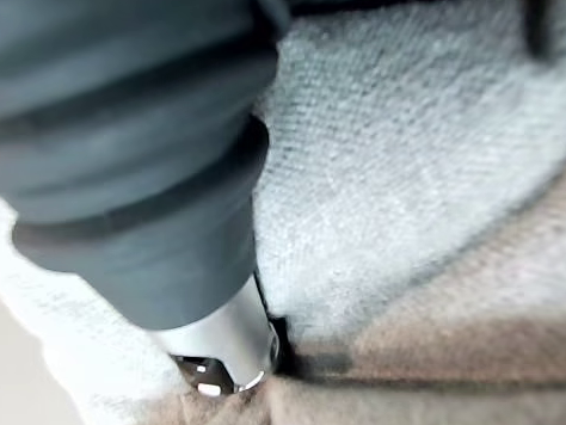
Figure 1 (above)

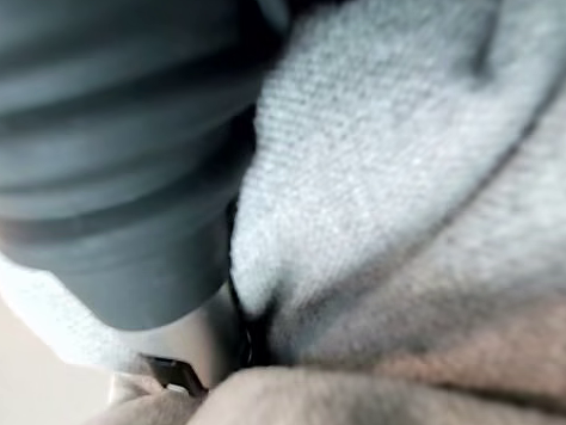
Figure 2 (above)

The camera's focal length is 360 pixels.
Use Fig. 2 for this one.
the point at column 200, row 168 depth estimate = 63 millimeters
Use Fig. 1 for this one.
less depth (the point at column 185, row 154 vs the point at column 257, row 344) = the point at column 185, row 154
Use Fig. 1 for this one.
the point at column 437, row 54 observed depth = 86 millimeters
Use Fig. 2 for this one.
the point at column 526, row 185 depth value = 75 millimeters
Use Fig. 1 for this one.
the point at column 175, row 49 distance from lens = 51 millimeters
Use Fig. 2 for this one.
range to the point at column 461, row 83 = 66 millimeters
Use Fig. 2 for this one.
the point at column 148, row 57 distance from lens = 50 millimeters
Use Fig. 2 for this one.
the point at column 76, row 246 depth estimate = 61 millimeters
